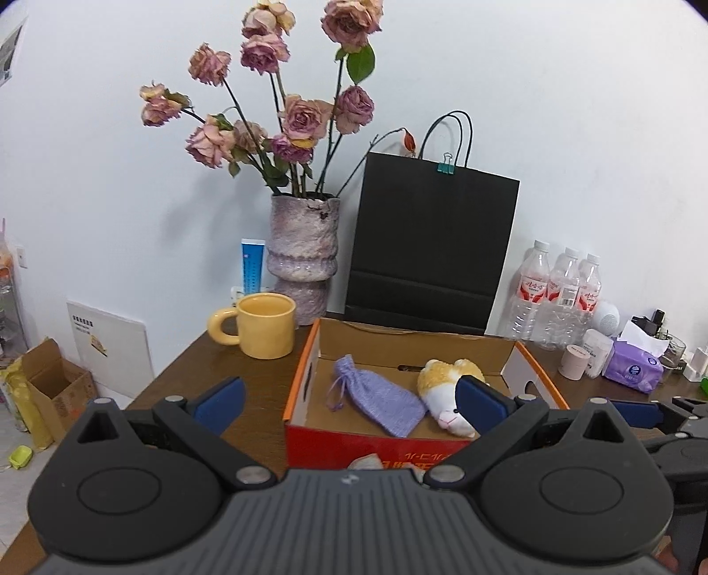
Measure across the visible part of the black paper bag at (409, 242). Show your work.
Actual size ≈ 25.3 cm
Edges: (354, 234), (505, 256)
Apparent size = √((505 − 354)² + (256 − 234)²) = 153 px
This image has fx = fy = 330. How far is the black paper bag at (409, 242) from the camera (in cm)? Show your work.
Depth = focal length × actual size / apparent size = 330 × 25.3 / 153 = 54.6 cm
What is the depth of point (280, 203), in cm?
53.8
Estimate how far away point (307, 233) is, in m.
0.547
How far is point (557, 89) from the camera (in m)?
0.487
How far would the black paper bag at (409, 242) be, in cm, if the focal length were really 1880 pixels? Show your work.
Depth = focal length × actual size / apparent size = 1880 × 25.3 / 153 = 310.9 cm
